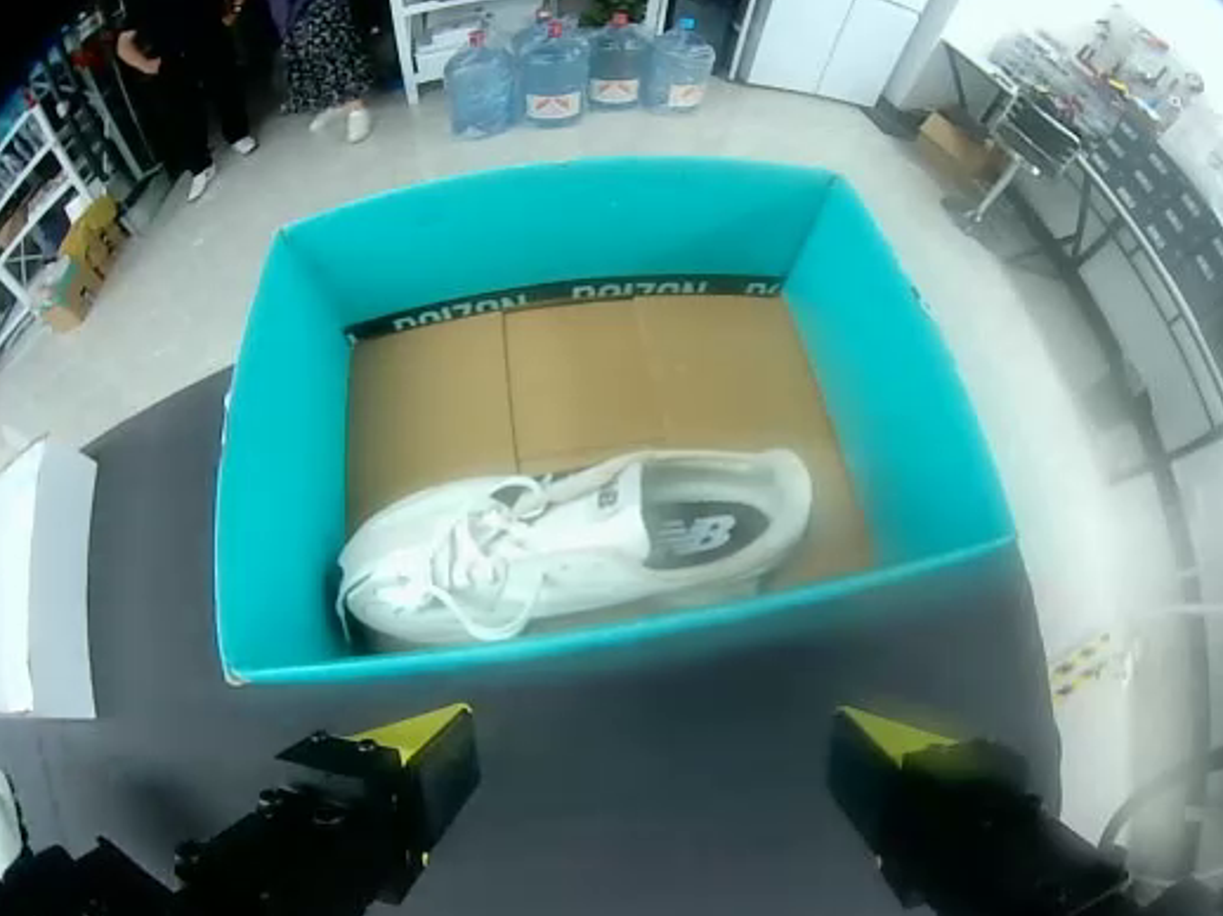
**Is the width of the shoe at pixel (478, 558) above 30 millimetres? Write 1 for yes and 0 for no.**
1

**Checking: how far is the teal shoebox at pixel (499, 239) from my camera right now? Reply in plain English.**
The teal shoebox at pixel (499, 239) lies at roughly 29.7 centimetres from the camera.

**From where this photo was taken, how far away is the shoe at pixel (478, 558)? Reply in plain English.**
The estimated depth of the shoe at pixel (478, 558) from the camera is 25.2 centimetres.

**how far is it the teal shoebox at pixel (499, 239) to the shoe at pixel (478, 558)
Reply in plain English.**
From the teal shoebox at pixel (499, 239) to the shoe at pixel (478, 558) it is 22.7 centimetres.

